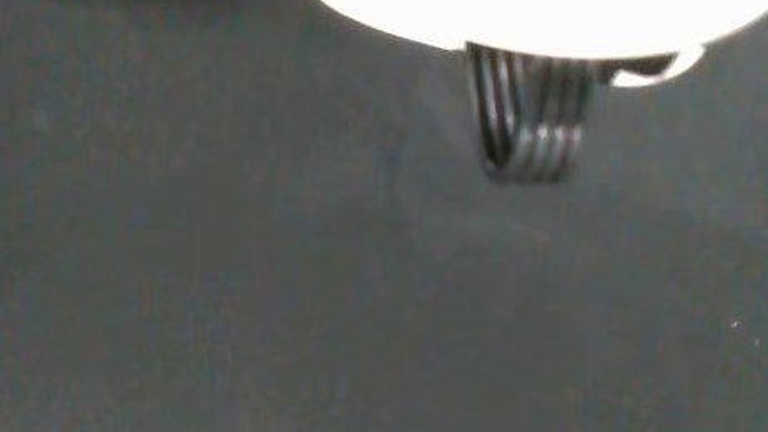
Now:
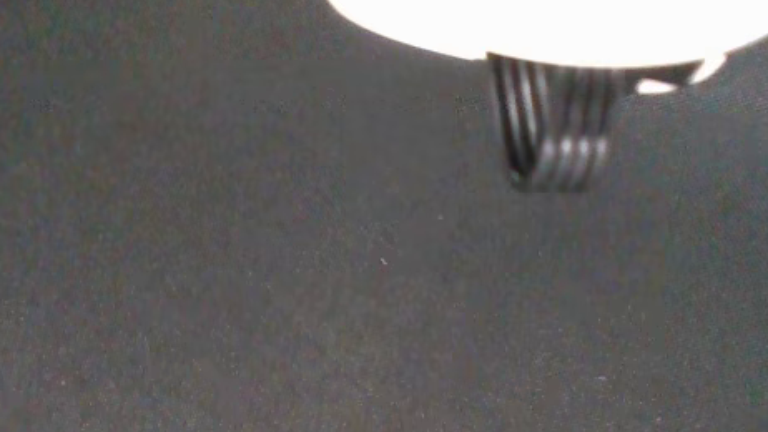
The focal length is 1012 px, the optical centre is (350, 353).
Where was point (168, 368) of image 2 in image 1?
out of view
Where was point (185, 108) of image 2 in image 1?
[129, 252]
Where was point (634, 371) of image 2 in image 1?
[473, 430]
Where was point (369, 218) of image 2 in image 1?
[271, 326]
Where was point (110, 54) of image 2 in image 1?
[72, 215]
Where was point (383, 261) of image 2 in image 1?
[282, 358]
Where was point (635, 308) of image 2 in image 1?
[470, 383]
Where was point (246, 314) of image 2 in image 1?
[180, 403]
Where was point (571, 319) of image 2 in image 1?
[424, 394]
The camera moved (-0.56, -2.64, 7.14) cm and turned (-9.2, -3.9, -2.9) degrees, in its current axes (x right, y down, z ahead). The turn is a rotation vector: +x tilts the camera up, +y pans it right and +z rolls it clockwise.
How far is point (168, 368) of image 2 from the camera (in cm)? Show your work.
In image 1: out of view, so can't triangulate
Estimated depth ~ 22.9 cm
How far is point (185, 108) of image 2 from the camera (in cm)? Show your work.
In image 1: (129, 252)
Lens distortion: small
Corrected for the turn = (129, 252) rotated by (9.2, 3.9, 2.9) degrees = (204, 76)
Disparity in y = 76 - 108 = -32 px
Pixels from centre = 76 - 353 = -277 px
Depth = (focal length * move down - pixels from centre * move ahead) / disparity = (1012 * (-2.64) - (-277) * 7.14) / (-32) = (-2671.68 - (-1977.78)) / (-32) = -693.9 / (-32) = 21.7 cm
